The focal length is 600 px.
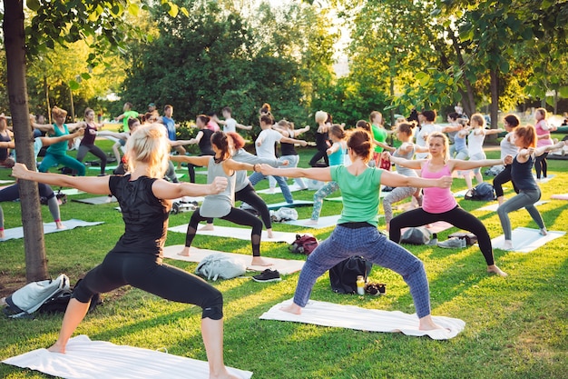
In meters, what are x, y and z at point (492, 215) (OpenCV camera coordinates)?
(4.01, 0.51, 11.59)

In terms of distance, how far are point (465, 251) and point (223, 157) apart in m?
3.83

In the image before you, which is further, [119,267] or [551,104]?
[551,104]

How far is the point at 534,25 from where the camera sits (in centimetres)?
482

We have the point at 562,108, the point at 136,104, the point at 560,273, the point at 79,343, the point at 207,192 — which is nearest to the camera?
the point at 207,192

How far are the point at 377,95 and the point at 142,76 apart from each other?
10787mm

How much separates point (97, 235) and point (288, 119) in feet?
54.8

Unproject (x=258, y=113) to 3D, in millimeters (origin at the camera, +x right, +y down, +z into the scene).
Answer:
(-1122, -3306, 26109)

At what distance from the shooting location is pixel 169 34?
26312 mm

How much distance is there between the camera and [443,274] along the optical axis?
7.55 m

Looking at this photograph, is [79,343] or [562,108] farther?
[562,108]

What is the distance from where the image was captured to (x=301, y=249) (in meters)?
8.77

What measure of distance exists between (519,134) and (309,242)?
3381 millimetres

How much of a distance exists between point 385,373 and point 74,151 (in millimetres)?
25036

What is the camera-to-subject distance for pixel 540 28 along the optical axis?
4898mm

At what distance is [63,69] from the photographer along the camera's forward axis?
114 ft

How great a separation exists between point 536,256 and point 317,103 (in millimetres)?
20714

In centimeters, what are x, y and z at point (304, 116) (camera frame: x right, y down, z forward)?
(90, -321, 2661)

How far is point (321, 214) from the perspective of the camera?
12.0 metres

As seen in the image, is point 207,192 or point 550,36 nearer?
point 207,192

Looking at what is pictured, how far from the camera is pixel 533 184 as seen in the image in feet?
28.0

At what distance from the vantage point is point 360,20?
28.3 m

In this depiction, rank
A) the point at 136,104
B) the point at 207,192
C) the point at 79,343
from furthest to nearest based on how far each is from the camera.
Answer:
1. the point at 136,104
2. the point at 79,343
3. the point at 207,192
